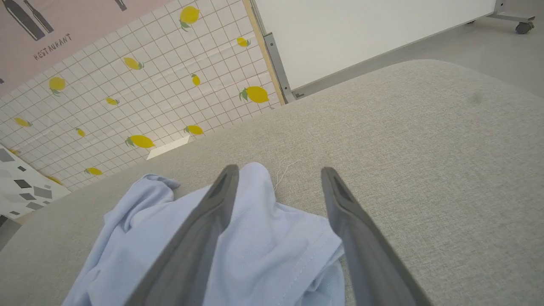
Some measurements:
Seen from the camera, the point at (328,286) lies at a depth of 16.6 centimetres.
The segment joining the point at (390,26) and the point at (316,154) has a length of 94.3 centimetres.
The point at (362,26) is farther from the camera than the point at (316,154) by 60.3 centimetres.
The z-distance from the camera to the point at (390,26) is 88.8 centimetres.
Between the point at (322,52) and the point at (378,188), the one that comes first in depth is the point at (378,188).
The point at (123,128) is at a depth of 86.4 centimetres.
